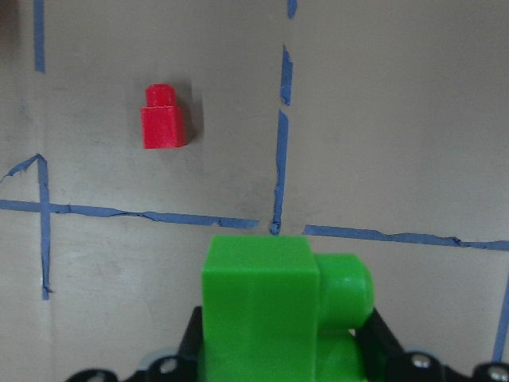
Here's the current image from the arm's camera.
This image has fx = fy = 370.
The red block at pixel (163, 129) width? [centimeters]
=> 3.6 centimeters
What's the biggest dimension of the red block at pixel (163, 129)? [centimeters]
=> 5.6 centimeters
How far does the red block at pixel (163, 129) lie from the point of view of this shot? [centimeters]
=> 33.0 centimeters
